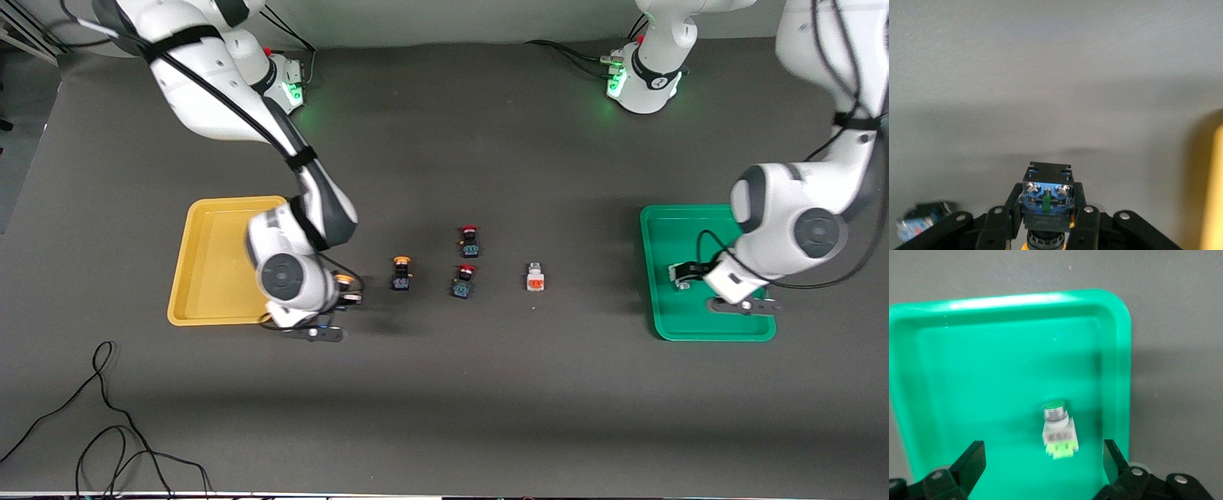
Tell the distance of the fingers tips to the green button at x=1058, y=428. In meters, please.
0.070
